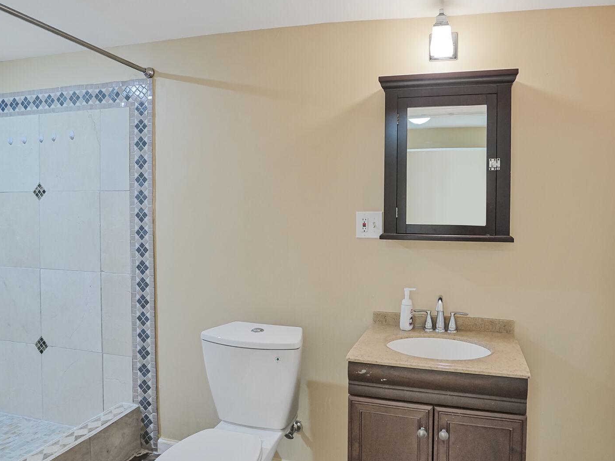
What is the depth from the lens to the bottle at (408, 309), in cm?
181.0
